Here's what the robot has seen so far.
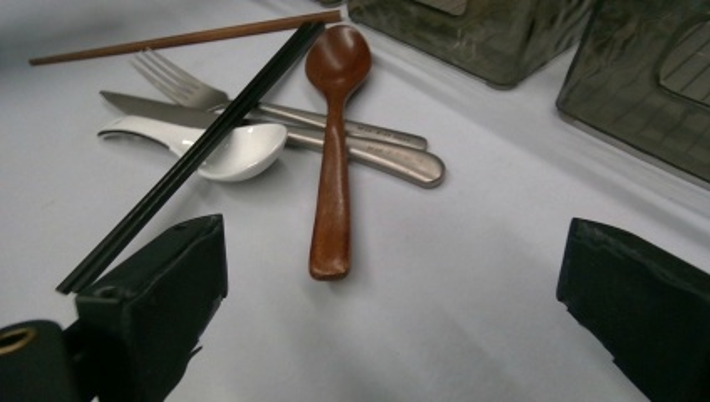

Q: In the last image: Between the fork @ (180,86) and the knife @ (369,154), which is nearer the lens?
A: knife
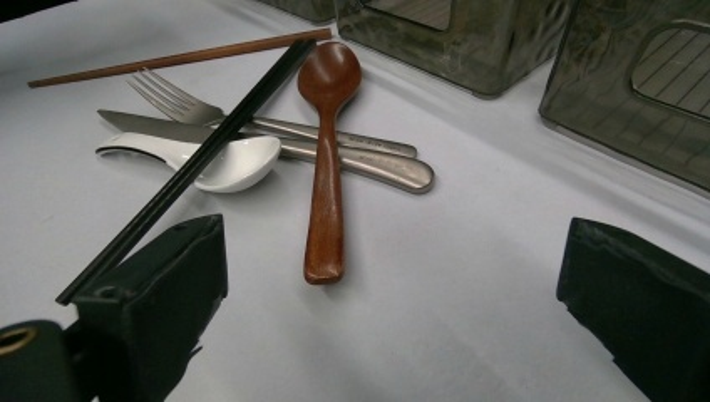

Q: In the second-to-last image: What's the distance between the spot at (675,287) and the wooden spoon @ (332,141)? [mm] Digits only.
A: 143
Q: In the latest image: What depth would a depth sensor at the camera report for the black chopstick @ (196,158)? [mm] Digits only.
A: 188
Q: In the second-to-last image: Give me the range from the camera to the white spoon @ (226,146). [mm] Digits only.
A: 191
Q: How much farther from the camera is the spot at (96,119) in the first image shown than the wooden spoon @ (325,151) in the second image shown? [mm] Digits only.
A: 53
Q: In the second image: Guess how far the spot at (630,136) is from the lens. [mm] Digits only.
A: 168
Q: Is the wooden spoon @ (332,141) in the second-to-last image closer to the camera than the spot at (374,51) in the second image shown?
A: Yes
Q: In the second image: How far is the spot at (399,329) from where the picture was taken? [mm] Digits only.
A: 135
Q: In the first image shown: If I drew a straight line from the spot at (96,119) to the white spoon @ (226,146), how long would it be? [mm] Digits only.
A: 117
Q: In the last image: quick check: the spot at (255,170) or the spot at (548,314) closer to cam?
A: spot at (548,314)
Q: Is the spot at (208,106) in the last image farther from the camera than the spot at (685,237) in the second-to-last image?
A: Yes
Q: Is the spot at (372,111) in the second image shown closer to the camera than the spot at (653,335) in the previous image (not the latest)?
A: No
